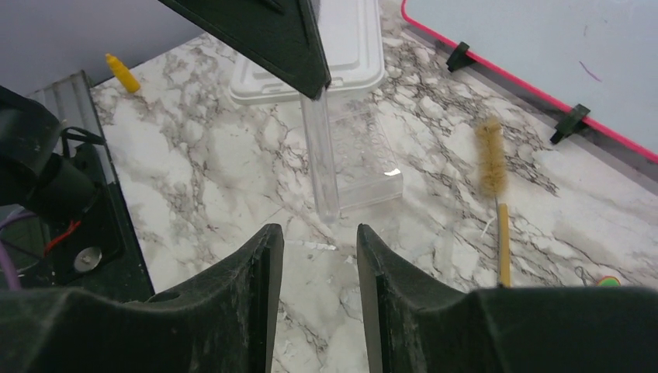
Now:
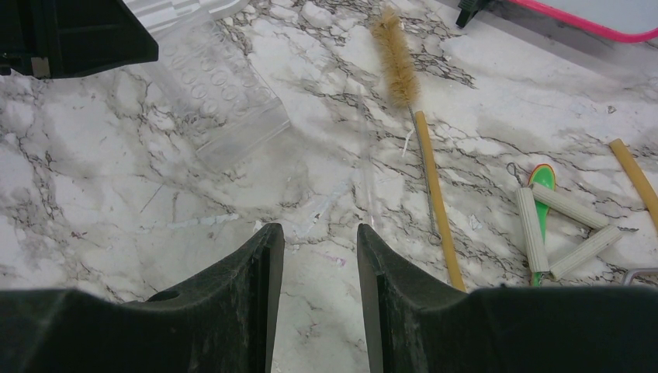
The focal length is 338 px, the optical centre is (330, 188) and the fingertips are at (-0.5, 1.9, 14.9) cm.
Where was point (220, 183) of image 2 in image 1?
[327, 218]
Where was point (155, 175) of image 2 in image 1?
[278, 199]
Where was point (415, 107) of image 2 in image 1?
[500, 199]
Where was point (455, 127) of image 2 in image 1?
[533, 224]
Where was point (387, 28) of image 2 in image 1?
[489, 131]
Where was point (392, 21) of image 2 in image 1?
[495, 127]
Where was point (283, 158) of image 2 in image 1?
[381, 213]
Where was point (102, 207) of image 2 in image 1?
[233, 211]
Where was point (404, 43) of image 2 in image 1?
[501, 146]
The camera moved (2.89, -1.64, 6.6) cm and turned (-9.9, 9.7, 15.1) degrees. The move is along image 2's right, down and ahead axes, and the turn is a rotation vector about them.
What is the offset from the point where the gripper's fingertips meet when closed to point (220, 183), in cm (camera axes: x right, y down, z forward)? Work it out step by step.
In image 1: (327, 218)
Lens distortion: small
Corrected for the turn = (327, 218) rotated by (9.9, -9.7, -15.1) degrees = (270, 167)
Shift in x = 270 − 220 = 50 px
Pixels from centre = 270 − 330 = -60 px
Depth = (focal length × move right − pixels from centre × move ahead) / shift = (338 × 2.89 − (-60) × 6.6) / 50 = (976.82 − (-396)) / 50 = 1372.82 / 50 = 27.5 cm
Right of the camera = (x − centre x) × depth / focal length = (220 − 330) × 27.5 / 338 = -8.9 cm
Down from the camera = (y − centre y) × depth / focal length = (183 − 188) × 27.5 / 338 = -0.4 cm
Offset = (right, down, depth) − fingertips = (-8.9, -0.4, 27.5) − (-0.5, 1.9, 14.9) = (-8.4, -2.3, 12.6) cm
Between the fingers? no
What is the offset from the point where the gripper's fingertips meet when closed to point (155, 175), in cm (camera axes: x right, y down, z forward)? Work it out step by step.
In image 1: (278, 199)
Lens distortion: small
Corrected for the turn = (278, 199) rotated by (9.9, -9.7, -15.1) degrees = (214, 162)
Shift in x = 214 − 155 = 59 px
Pixels from centre = 214 − 330 = -116 px
Depth = (focal length × move right − pixels from centre × move ahead) / shift = (338 × 2.89 − (-116) × 6.6) / 59 = (976.82 − (-765.6)) / 59 = 1742.42 / 59 = 29.5 cm
Right of the camera = (x − centre x) × depth / focal length = (155 − 330) × 29.5 / 338 = -15.3 cm
Down from the camera = (y − centre y) × depth / focal length = (175 − 188) × 29.5 / 338 = -1.1 cm
Offset = (right, down, depth) − fingertips = (-15.3, -1.1, 29.5) − (-0.5, 1.9, 14.9) = (-14.8, -3.0, 14.6) cm
Between the fingers? no
